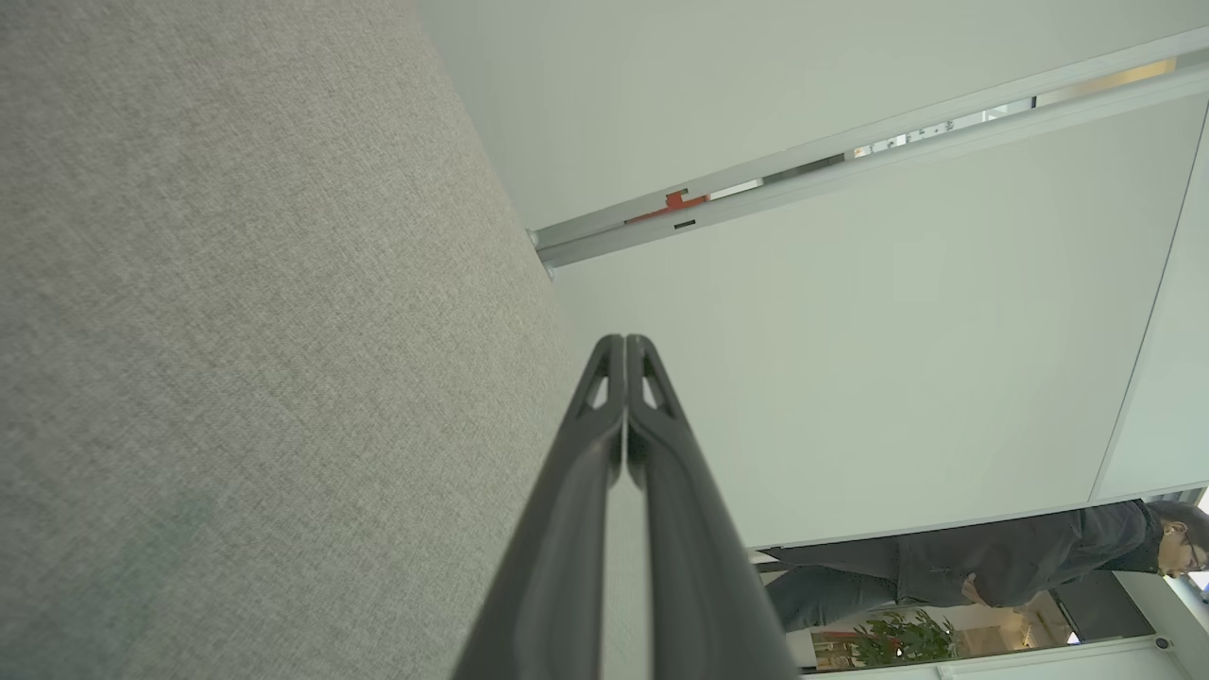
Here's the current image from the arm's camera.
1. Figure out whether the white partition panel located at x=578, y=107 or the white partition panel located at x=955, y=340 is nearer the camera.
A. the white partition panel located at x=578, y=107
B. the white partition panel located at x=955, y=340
A.
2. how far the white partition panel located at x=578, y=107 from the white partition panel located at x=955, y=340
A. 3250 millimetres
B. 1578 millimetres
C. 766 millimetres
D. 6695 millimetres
C.
